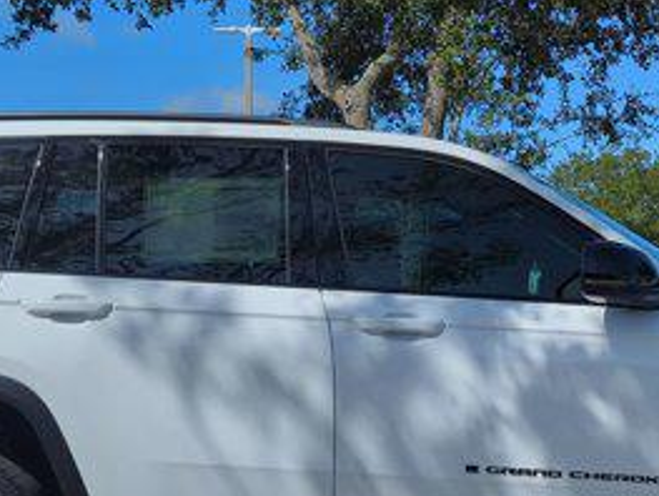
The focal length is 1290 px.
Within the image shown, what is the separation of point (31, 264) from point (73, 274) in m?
0.15

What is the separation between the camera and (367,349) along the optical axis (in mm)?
4139

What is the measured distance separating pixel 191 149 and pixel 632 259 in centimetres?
153

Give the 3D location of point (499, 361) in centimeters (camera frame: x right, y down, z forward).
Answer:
(55, 37, 411)

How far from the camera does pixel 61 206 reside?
4433mm

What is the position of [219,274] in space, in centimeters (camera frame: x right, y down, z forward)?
(-36, 9, 431)

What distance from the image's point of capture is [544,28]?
12253 millimetres

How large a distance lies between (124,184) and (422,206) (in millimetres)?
1014

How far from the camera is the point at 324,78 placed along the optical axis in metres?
13.8

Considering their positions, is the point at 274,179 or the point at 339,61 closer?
the point at 274,179

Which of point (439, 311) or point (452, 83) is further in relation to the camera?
point (452, 83)

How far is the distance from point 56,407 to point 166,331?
0.44 metres

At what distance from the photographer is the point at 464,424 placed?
4088 mm

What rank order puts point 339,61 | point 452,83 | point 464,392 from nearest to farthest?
point 464,392 → point 452,83 → point 339,61

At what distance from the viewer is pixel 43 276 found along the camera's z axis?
14.2ft

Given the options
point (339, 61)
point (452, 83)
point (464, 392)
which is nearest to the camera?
point (464, 392)

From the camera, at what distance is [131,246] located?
438 centimetres

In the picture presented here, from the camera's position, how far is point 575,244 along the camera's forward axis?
4.29 m

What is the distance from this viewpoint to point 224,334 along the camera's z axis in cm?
419

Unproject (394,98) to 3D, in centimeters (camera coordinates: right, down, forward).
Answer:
(83, -187, 1656)

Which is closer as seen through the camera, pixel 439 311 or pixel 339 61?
pixel 439 311

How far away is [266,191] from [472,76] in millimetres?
7901

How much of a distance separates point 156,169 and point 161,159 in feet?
0.13
